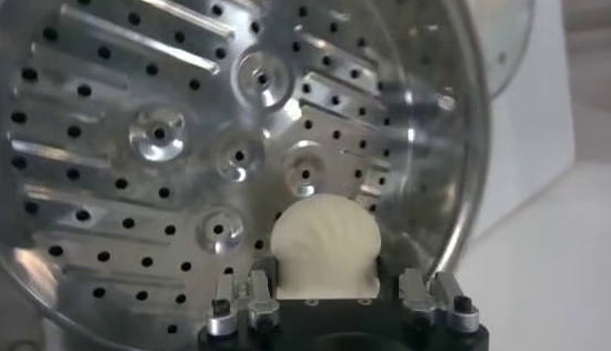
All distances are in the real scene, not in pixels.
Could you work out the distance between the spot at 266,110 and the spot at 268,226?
3.2 inches

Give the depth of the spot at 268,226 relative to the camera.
10.5 inches

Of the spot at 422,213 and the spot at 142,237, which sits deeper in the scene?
the spot at 422,213

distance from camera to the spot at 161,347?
9.9 inches

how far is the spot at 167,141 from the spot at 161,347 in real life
5.6 inches

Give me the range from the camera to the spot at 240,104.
9.5 inches

